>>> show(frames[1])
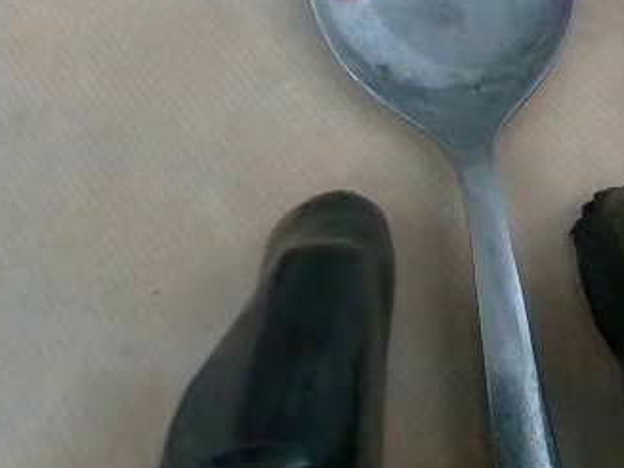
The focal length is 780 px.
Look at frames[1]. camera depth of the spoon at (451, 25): 11.8 cm
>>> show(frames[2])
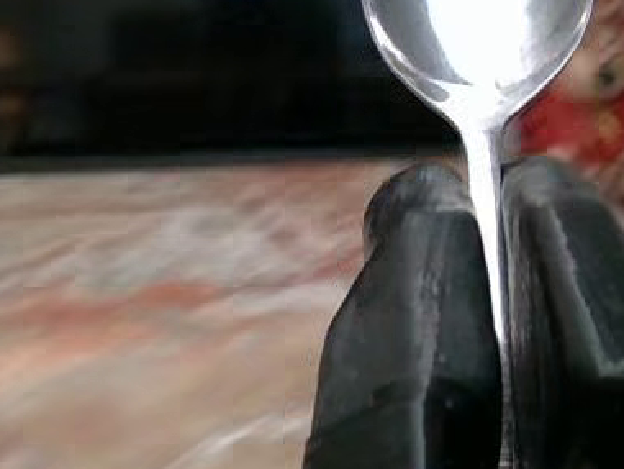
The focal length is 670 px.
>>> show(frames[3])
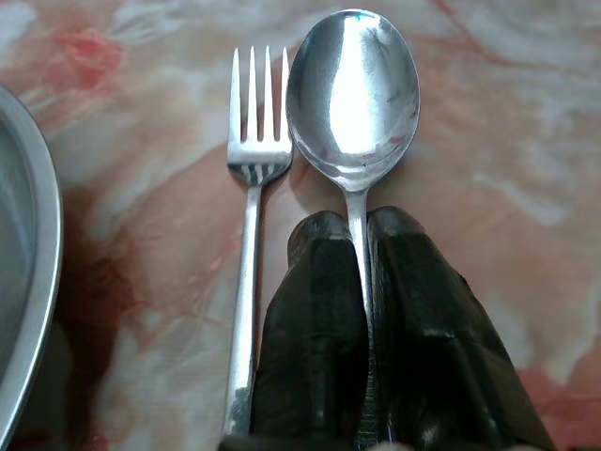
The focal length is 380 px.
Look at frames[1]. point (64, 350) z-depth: 10.4 cm
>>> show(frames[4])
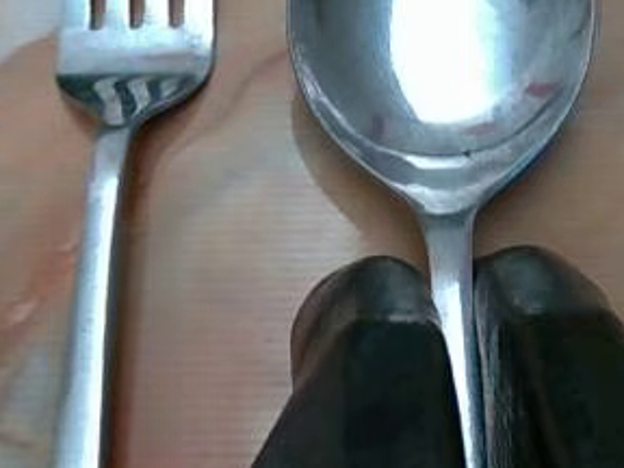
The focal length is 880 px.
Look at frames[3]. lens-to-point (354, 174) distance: 12.3 cm
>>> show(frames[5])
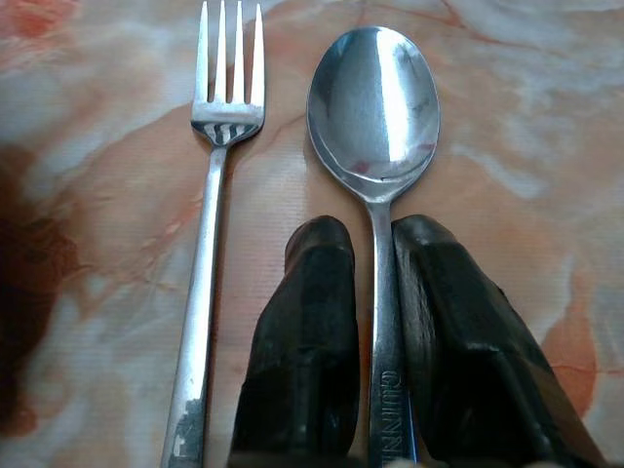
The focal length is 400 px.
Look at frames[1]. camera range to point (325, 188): 10.8 cm
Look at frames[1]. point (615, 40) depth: 11.3 cm
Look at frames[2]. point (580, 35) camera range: 10.7 cm
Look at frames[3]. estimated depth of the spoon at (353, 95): 12.2 cm
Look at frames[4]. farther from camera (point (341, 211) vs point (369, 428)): point (341, 211)
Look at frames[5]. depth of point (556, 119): 14.4 cm
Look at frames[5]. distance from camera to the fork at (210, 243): 10.4 cm
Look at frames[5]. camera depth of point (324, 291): 7.1 cm
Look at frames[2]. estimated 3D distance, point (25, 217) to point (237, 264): 35.9 cm
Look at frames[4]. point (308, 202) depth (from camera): 12.0 cm
